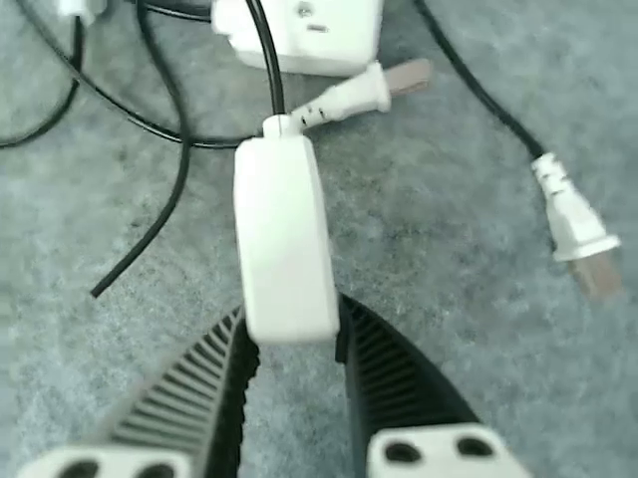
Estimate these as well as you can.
(1) depth from camera for the loose plug at (572, 224)
In cm, please. No need to be exact. Spell it out.
Solution: fifteen centimetres
(2) How much distance separates the camera from the white two-prong plug at (359, 92), in cm? No need to be exact. Spell it out.
Solution: fifteen centimetres
(3) Let me know the depth of the spot at pixel (563, 421). In cm, please. No need to be exact. Spell it out.
Solution: seventeen centimetres
(4) Give me the depth of the spot at pixel (140, 256). In cm, please. No need to be exact. Spell it out.
Solution: seventeen centimetres
(5) Tell me how far into the scene the spot at pixel (493, 277) sits, measured from the camera. In cm, please. No need to be exact. Spell it out.
Solution: seventeen centimetres
(6) Let me know the depth of the spot at pixel (586, 385). In cm, please. No need to be exact. Spell it out.
Solution: seventeen centimetres
(7) Distance from the white two-prong plug at (359, 92) to the spot at pixel (586, 385), in cm? No need to be exact. Spell it out.
Solution: fourteen centimetres
(8) How far does the spot at pixel (578, 303) lie from the point of view of this shot, in cm? No need to be exact. Spell it out.
Solution: seventeen centimetres
